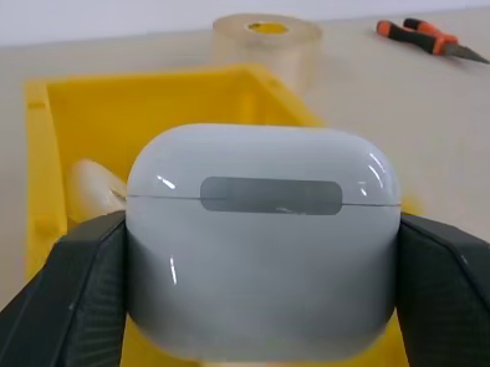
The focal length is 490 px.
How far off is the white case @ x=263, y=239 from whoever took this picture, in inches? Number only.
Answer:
3.4
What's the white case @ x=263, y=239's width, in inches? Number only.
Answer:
1.9
